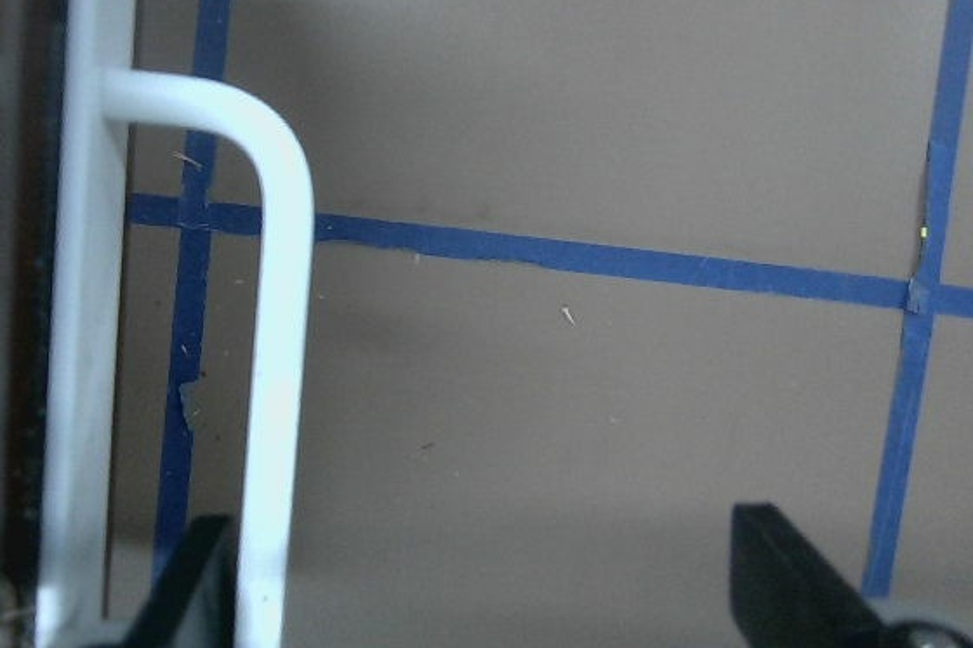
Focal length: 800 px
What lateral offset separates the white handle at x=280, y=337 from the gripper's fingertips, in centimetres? Something like 4 cm left.
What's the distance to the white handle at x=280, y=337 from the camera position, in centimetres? Around 16 cm.
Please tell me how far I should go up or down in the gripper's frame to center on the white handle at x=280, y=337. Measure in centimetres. I'd say 4 cm up.
